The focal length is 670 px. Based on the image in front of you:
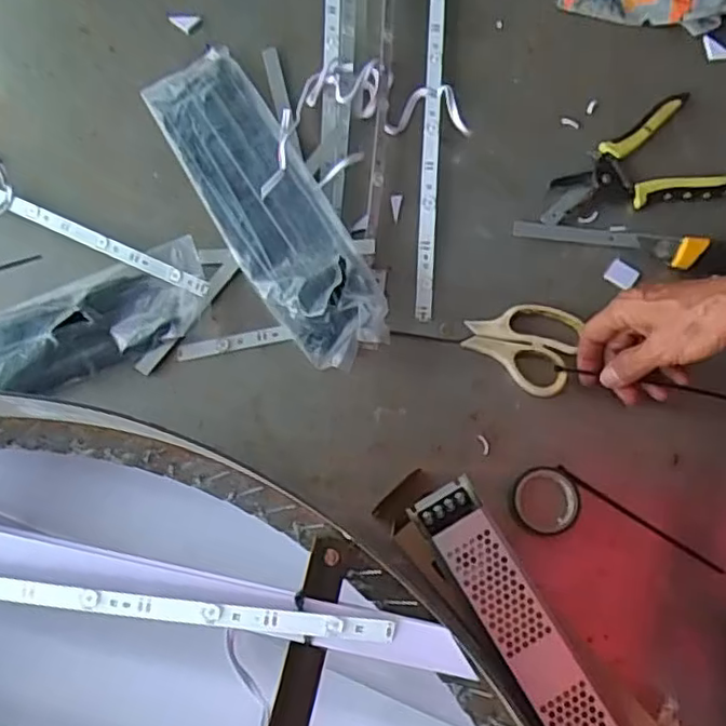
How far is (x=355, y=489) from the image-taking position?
554 mm

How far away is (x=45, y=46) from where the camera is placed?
68.0cm

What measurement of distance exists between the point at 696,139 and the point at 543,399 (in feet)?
0.953

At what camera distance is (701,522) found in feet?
1.790

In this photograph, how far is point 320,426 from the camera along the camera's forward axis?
0.568 meters

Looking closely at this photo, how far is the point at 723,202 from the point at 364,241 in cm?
33.0

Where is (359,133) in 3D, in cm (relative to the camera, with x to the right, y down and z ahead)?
(-0.4, -21.4, 62.8)

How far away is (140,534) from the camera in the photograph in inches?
21.51

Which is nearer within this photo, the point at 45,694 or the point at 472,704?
the point at 472,704

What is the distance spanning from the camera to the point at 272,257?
1.931 ft

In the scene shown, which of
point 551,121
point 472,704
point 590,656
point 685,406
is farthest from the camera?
point 551,121

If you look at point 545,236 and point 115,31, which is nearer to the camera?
point 545,236

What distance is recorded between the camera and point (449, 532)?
502 mm

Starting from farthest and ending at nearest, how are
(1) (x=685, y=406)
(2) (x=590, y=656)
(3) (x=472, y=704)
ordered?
(1) (x=685, y=406) → (2) (x=590, y=656) → (3) (x=472, y=704)

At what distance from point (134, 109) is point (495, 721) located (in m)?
0.607

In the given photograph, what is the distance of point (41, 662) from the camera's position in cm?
52.4

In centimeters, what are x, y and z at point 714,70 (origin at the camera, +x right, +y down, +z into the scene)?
(34.6, -28.8, 66.4)

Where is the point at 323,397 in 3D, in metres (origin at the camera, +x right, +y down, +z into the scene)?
(-0.034, 0.029, 0.574)

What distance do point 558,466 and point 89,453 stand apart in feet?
1.196

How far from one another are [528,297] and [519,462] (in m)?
0.143

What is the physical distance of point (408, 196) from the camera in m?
0.623

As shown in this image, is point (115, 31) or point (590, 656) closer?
point (590, 656)
